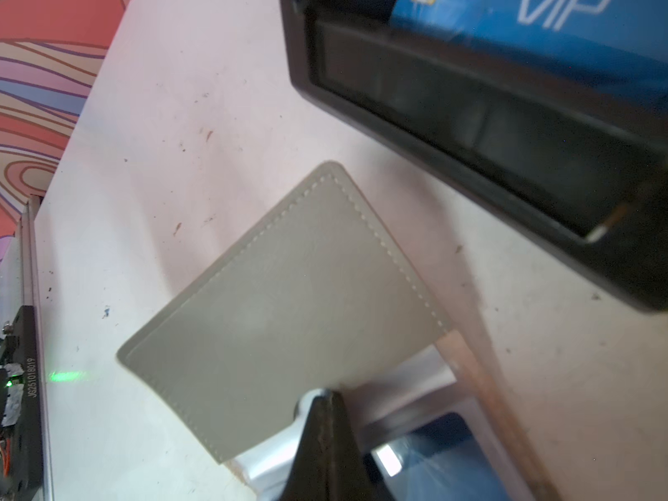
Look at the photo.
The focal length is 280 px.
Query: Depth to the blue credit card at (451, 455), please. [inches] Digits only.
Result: 3.2
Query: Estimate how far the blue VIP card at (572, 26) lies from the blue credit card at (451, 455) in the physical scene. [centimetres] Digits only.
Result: 11.3
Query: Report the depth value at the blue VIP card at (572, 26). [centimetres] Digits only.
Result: 7.4
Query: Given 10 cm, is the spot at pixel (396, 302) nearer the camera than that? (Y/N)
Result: Y.
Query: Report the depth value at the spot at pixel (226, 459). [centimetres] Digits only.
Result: 10.8
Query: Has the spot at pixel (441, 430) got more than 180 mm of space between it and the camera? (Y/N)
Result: N.
